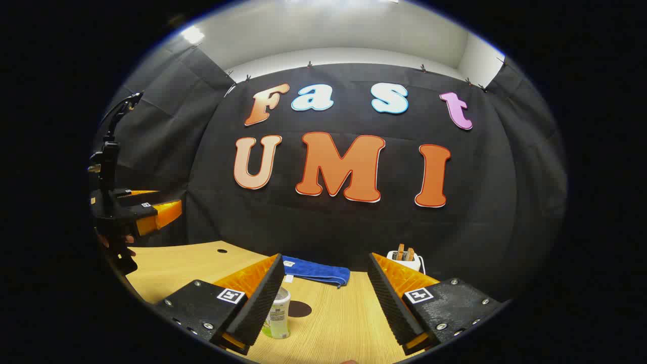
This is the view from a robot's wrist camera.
Tell me the distance from the viewpoint to the spot at pixel (224, 152).
It's about 0.737 metres away.
How far away does the spot at pixel (315, 270) sit from the point where this was shot?
About 0.518 metres.
For the spot at pixel (435, 149) and the spot at pixel (249, 277), whose distance to the camera is larger?
It would be the spot at pixel (435, 149).
Looking at this photo, is the spot at pixel (298, 253) or the spot at pixel (210, 140) farther from where the picture was taken?
The spot at pixel (210, 140), it's more distant.
The spot at pixel (284, 173) — depth?
Somewhere near 0.635 metres.
